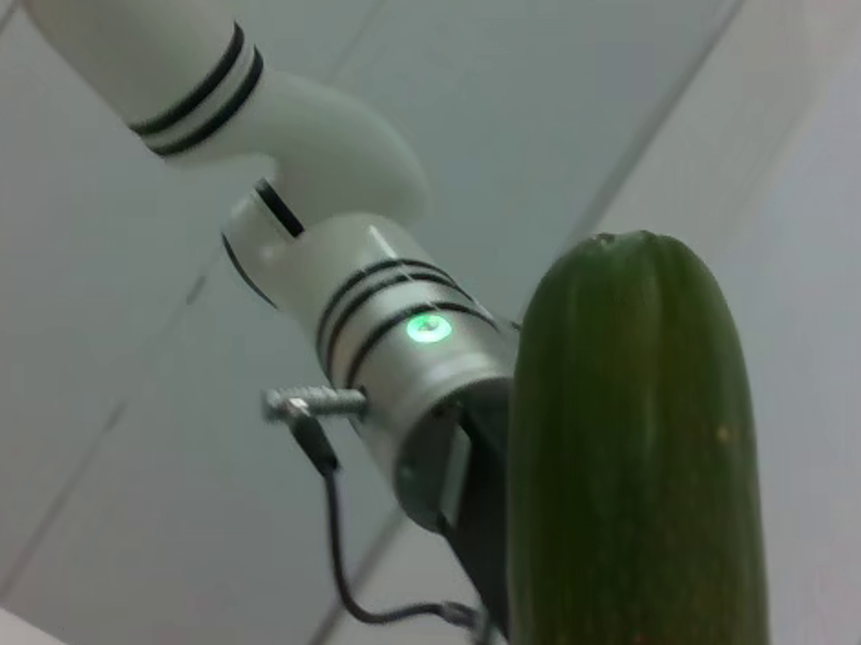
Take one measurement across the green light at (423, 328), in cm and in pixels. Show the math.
True size ≈ 1.6 cm
Opposite edges: (406, 328), (452, 328)
Size in the image = 452 − 406 = 46 px
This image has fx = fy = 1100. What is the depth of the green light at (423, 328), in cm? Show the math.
Depth = focal length × true size / size in the image = 1100 × 1.6 / 46 = 38.3 cm
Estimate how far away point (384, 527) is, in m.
1.185
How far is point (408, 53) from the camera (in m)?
1.124
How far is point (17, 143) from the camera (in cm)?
108.5
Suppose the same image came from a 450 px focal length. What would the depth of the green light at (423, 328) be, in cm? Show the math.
Depth = focal length × true size / size in the image = 450 × 1.6 / 46 = 15.7 cm
